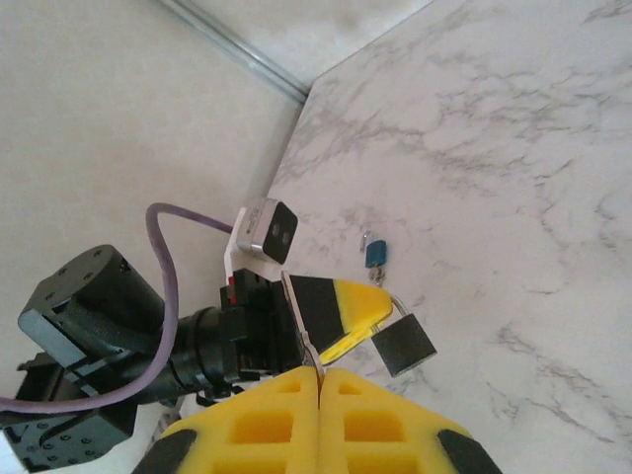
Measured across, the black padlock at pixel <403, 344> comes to 3 centimeters.
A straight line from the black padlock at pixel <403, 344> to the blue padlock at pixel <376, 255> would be 17 centimeters long.
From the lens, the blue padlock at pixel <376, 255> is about 40 centimeters away.
